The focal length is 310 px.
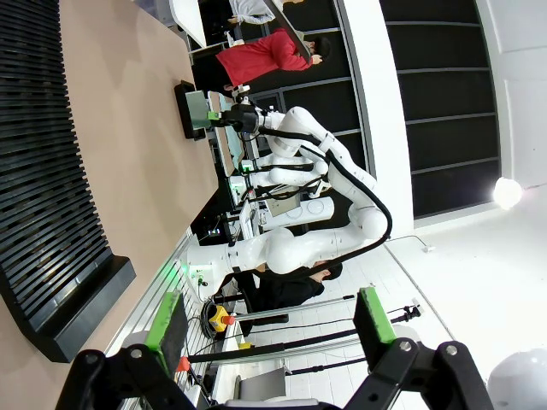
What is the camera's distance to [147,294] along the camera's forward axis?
2.539 feet

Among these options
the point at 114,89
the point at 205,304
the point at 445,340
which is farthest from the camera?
the point at 445,340

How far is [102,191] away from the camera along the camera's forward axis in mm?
413

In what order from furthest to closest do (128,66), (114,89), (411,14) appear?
(411,14), (128,66), (114,89)

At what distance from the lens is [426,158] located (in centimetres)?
484.2

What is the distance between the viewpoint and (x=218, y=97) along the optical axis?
2.161 metres

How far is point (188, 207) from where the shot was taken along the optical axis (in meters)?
0.803

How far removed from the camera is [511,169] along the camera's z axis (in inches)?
176.20

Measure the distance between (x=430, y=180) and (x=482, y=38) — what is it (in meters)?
2.868

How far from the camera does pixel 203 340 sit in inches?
41.35

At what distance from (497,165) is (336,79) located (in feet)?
11.597

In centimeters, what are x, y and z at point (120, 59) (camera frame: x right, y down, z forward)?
(-29.9, -29.4, 50.4)

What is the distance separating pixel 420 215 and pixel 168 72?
534.9 cm

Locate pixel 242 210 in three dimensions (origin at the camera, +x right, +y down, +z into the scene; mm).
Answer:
(-228, 7, 2279)

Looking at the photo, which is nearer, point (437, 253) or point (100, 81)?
point (100, 81)

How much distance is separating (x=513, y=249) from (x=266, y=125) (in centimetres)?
459.8

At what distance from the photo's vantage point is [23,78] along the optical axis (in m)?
0.228

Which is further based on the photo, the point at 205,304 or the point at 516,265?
the point at 516,265

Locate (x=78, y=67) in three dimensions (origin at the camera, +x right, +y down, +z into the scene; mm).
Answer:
(-292, -214, 365)

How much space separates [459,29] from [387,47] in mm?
1562

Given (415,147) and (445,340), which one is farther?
(415,147)

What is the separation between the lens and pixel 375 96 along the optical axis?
4.345 meters

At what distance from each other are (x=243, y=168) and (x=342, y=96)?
8.966 feet
